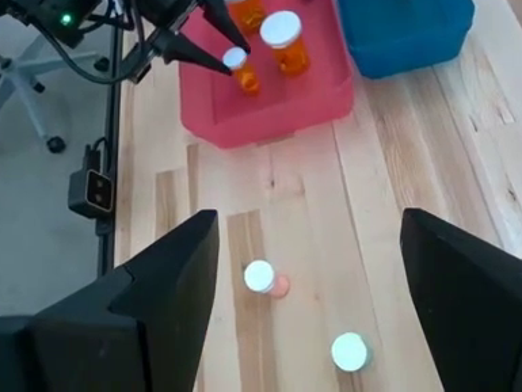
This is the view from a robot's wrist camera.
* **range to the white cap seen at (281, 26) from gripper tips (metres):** 0.406
